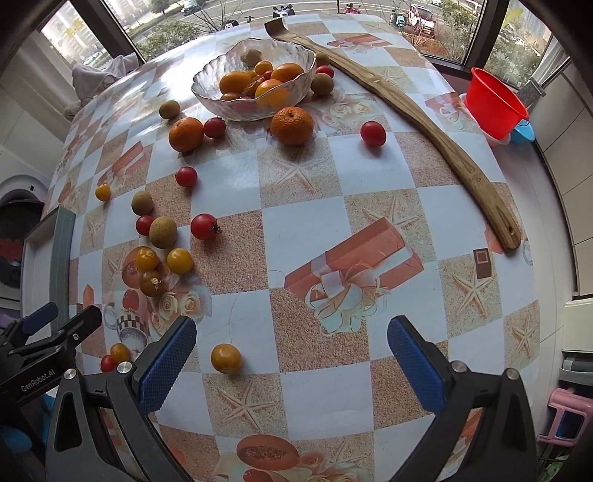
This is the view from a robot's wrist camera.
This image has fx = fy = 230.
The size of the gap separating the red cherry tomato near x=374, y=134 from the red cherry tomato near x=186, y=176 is 15.0 centimetres.
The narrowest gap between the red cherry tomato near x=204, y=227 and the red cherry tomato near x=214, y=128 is 8.9 centimetres.
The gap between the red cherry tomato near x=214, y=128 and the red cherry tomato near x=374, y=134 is 12.8 centimetres.
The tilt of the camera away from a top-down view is 17°.
